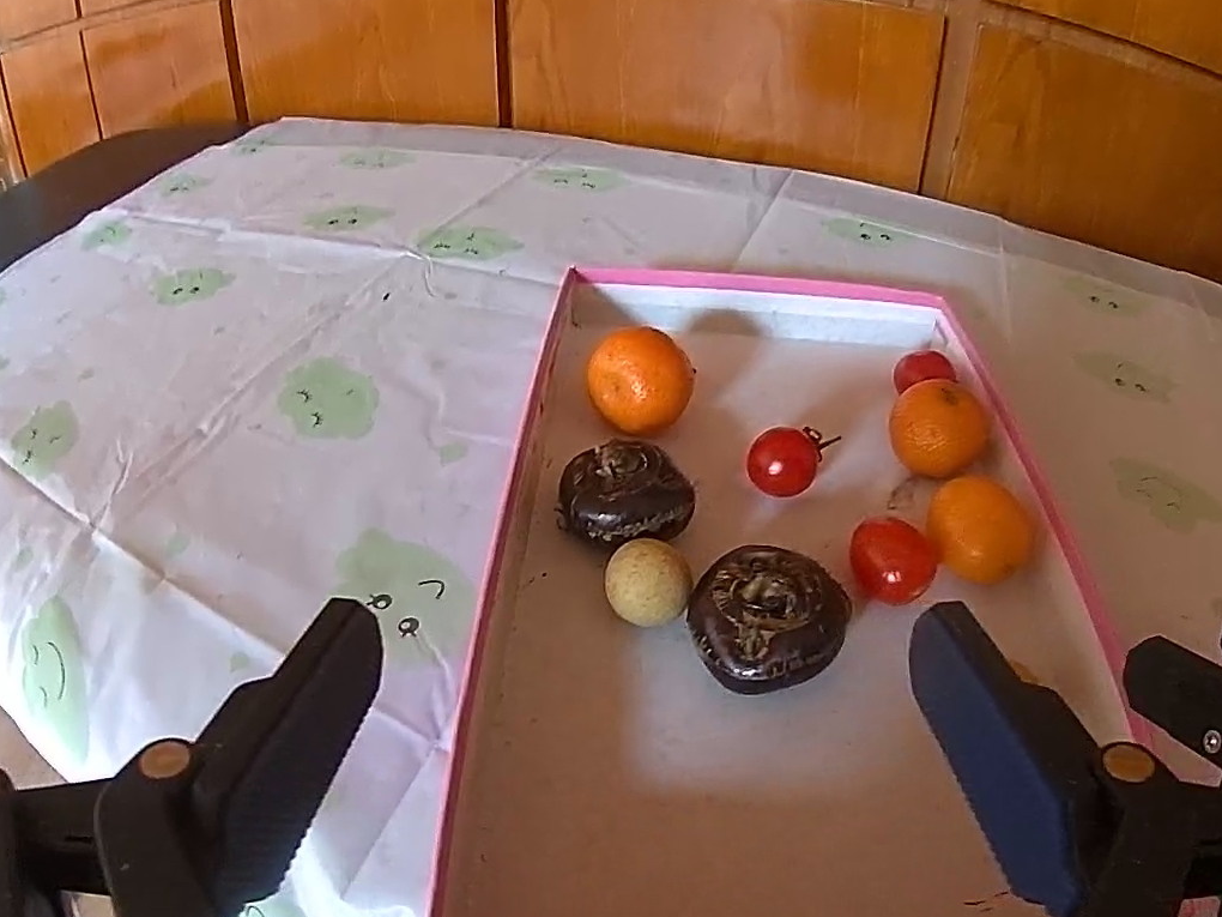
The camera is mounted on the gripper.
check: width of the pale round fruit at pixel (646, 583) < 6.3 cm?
yes
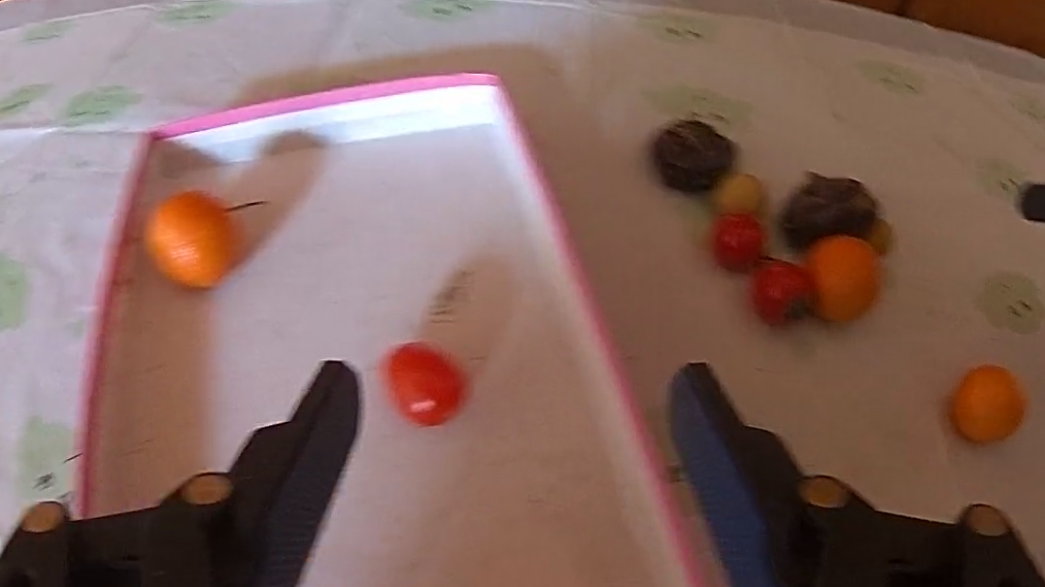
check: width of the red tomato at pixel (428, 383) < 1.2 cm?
no
